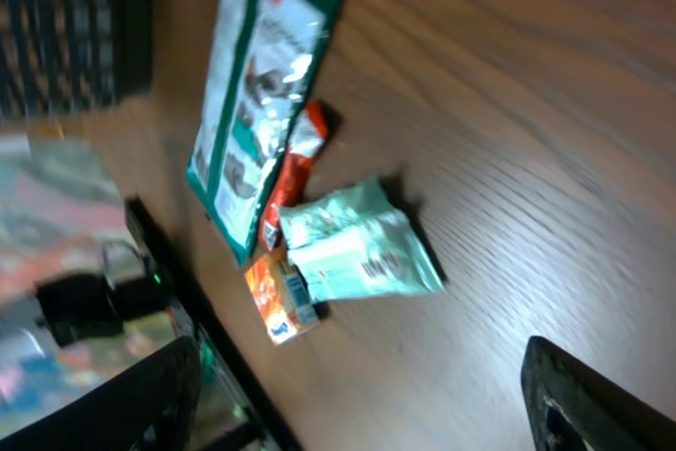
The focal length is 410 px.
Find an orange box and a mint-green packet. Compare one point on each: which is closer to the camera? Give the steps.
Orange box: pixel (273, 277), depth: about 34.1 cm
Mint-green packet: pixel (358, 257), depth: about 25.4 cm
Depths: 25.4 < 34.1
Answer: mint-green packet
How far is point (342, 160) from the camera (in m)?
0.29
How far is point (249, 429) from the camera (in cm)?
46.9
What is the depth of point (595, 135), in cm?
16.7
